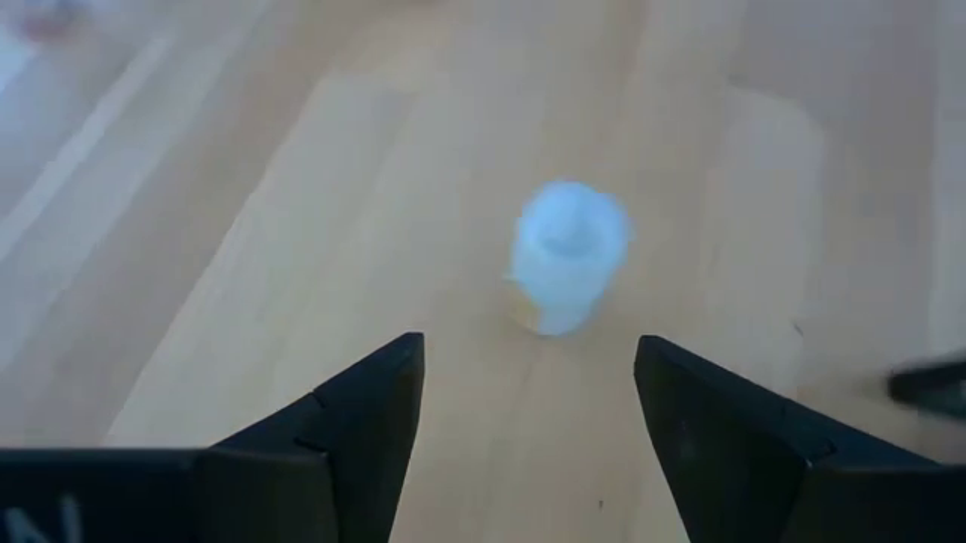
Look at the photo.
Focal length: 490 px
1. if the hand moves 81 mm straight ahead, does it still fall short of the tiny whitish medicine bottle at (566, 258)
Nope.
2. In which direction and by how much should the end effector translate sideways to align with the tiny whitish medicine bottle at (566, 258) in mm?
right: 12
